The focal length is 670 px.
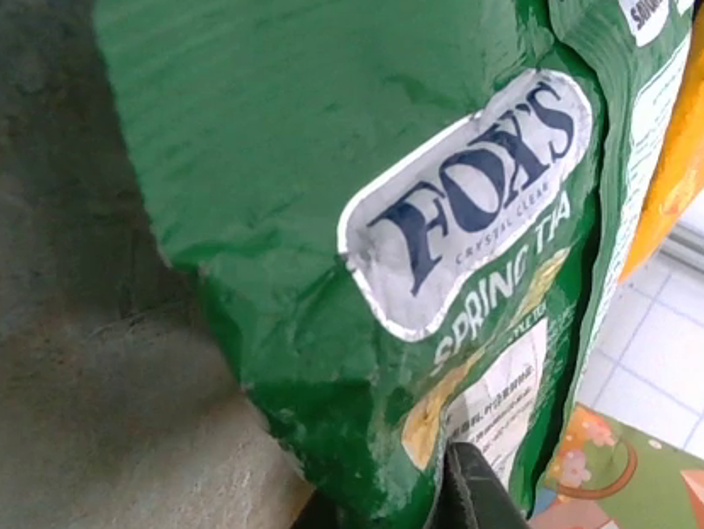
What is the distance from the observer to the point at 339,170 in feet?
0.20

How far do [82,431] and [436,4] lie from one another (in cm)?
5.7

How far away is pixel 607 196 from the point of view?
105 mm

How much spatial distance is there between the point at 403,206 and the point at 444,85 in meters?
0.01

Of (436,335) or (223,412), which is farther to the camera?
(223,412)

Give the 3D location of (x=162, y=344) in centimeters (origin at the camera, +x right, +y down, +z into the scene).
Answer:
(-2.0, 0.9, 7.3)

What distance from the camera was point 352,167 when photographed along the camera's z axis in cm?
6.3

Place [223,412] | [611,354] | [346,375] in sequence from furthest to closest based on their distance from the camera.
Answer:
[611,354] > [223,412] > [346,375]

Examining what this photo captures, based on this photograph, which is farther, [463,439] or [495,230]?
[463,439]

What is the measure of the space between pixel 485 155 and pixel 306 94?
0.083 feet

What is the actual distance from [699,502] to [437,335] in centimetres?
19.6

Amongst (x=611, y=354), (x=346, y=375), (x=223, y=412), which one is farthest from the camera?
(x=611, y=354)

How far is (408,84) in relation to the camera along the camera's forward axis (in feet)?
0.22

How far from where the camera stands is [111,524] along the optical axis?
84 mm

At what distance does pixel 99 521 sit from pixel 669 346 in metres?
0.70

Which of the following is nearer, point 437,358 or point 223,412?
point 437,358

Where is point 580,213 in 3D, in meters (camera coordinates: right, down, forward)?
(0.034, -0.008, 0.097)

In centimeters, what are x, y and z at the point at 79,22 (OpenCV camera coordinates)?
(-1.9, -1.7, 4.7)

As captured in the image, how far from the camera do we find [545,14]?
84mm

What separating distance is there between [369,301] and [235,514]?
67 millimetres

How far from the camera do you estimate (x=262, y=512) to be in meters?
0.12

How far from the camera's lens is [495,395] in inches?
3.98

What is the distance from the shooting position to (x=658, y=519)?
0.21 metres
